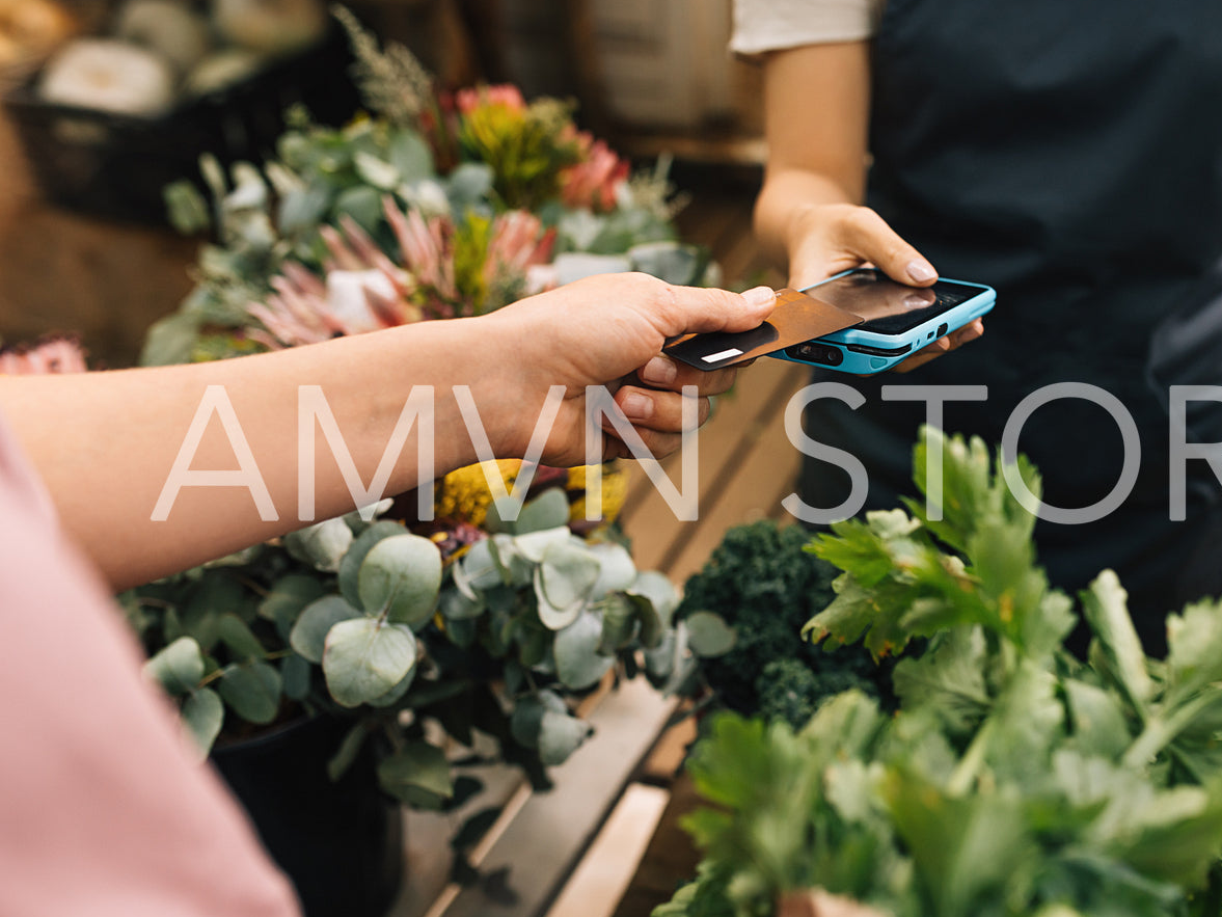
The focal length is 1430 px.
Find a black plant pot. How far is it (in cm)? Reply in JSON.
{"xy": [321, 826], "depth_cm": 76.7}
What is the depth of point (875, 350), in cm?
70.9
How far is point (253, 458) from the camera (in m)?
0.64
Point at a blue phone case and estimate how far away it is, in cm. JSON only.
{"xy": [885, 346], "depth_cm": 70.5}
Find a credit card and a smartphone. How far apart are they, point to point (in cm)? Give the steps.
Credit card: pixel (767, 334), depth ≈ 71.7 cm
Smartphone: pixel (888, 319), depth ≈ 73.0 cm
Offset across the image ≈ 6.2 cm
Depth offset = 73.0 − 71.7 = 1.3 cm
Total distance = √(offset across the image² + depth offset²) = √(6.2² + 1.3²) = 6.3 cm
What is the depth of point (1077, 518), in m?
1.00
